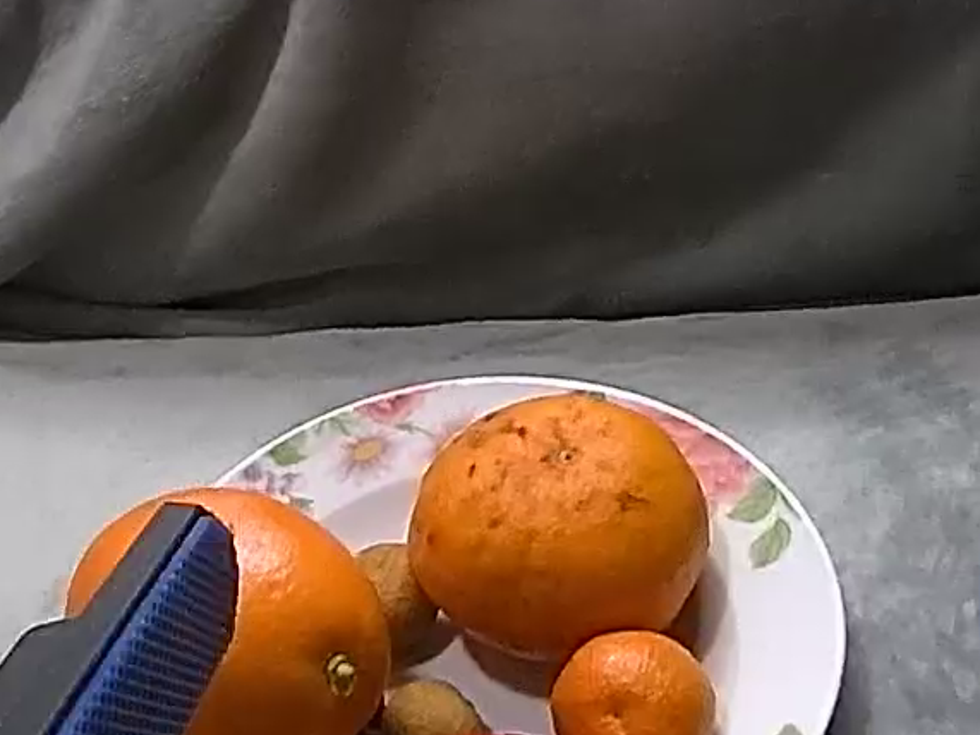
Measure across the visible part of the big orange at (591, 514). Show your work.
Real size ≈ 7.2 cm
Edges: (414, 569), (698, 481)
Apparent size = √((698 − 414)² + (569 − 481)²) = 297 px
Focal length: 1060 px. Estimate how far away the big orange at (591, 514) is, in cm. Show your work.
Distance = focal length × real size / apparent size = 1060 × 7.2 / 297 = 25.7 cm
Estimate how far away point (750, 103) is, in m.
0.36
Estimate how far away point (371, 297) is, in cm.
39.9
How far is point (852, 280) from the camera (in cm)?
39.9
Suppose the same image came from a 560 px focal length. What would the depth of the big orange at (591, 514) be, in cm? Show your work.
Distance = focal length × real size / apparent size = 560 × 7.2 / 297 = 13.6 cm
